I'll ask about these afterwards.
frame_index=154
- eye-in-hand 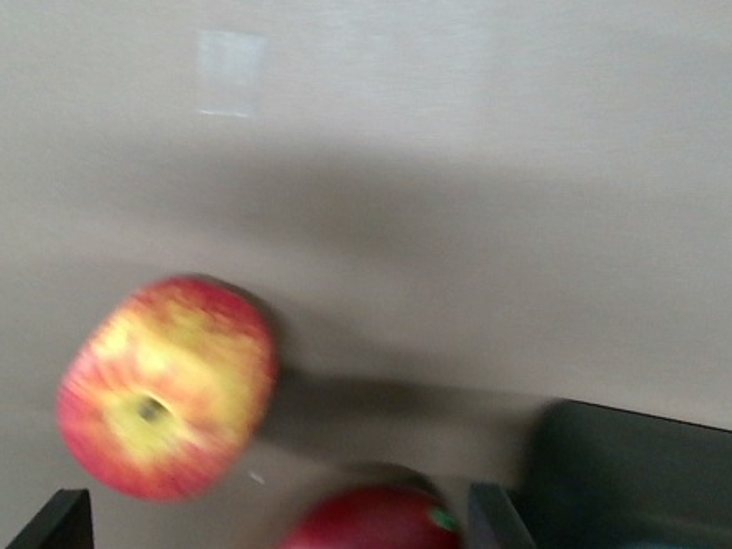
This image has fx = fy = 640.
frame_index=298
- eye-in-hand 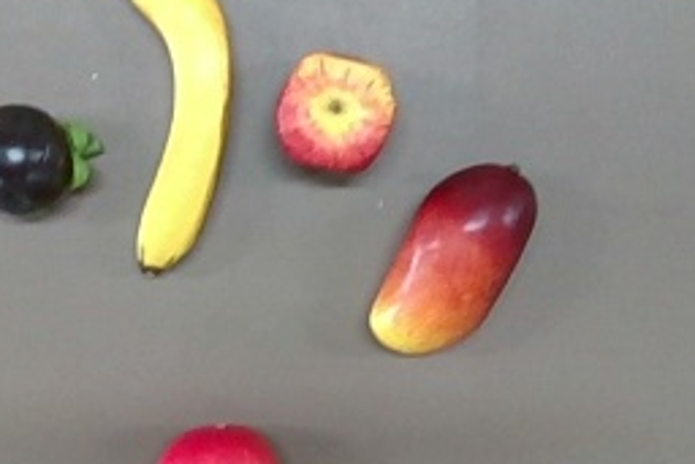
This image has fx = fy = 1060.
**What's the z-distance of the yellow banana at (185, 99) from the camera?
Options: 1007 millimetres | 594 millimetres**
594 millimetres

